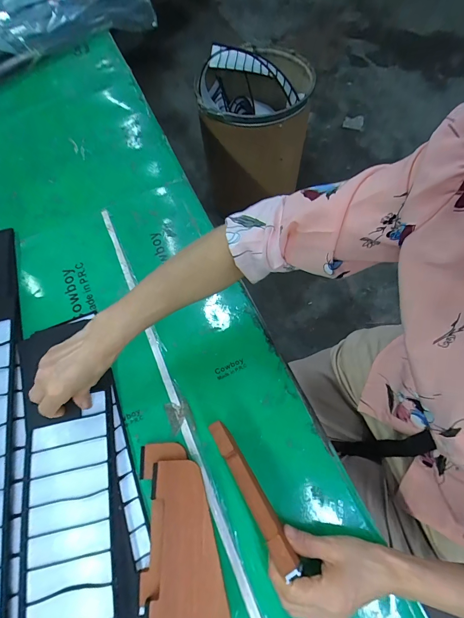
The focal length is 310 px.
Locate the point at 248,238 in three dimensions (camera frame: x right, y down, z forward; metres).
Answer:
(0.016, -0.066, 0.296)

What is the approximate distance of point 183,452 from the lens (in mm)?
373

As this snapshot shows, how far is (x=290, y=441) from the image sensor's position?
0.387 metres

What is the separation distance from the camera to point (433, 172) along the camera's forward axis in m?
0.184

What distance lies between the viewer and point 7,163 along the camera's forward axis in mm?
610

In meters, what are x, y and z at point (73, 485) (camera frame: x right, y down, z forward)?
(-0.179, 0.201, 0.354)

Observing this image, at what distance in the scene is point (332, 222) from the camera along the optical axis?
0.813 ft

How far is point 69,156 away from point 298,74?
0.827 metres

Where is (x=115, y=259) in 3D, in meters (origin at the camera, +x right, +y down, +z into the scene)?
(-0.189, -0.080, 0.507)

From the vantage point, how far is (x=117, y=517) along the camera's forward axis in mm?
346

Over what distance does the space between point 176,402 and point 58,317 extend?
0.733 feet

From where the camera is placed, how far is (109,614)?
1.003 feet

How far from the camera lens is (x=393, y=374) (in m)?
0.469

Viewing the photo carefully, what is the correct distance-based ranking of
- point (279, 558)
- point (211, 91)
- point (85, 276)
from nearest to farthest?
1. point (279, 558)
2. point (85, 276)
3. point (211, 91)

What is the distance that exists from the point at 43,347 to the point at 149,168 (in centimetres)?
36.6

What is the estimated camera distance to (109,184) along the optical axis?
0.577 meters

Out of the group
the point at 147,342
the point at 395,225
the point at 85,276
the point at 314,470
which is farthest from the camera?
the point at 85,276

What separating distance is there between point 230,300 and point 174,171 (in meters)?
0.295

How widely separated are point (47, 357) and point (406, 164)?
382mm

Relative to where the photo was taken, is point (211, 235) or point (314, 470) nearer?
point (211, 235)

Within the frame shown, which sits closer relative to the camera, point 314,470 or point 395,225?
point 395,225

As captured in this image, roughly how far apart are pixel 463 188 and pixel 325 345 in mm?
1065

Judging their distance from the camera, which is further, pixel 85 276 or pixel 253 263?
pixel 85 276
